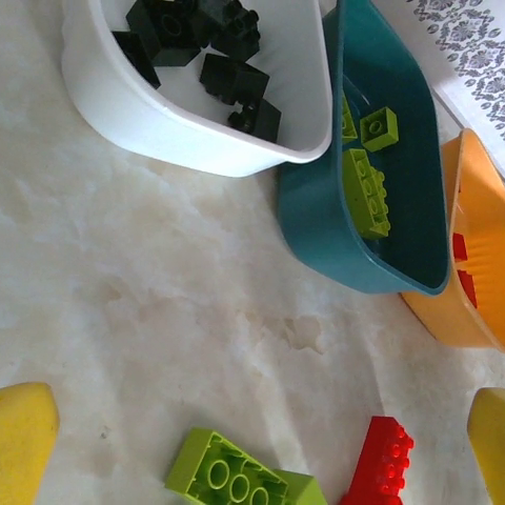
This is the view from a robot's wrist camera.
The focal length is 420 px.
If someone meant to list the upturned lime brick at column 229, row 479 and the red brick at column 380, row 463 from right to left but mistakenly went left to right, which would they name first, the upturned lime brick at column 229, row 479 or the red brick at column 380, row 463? the upturned lime brick
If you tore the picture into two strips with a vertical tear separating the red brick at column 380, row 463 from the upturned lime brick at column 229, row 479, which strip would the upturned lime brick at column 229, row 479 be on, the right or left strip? left
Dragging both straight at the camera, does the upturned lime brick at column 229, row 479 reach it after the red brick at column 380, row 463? no
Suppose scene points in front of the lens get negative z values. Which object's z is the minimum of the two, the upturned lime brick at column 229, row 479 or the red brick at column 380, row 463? the red brick
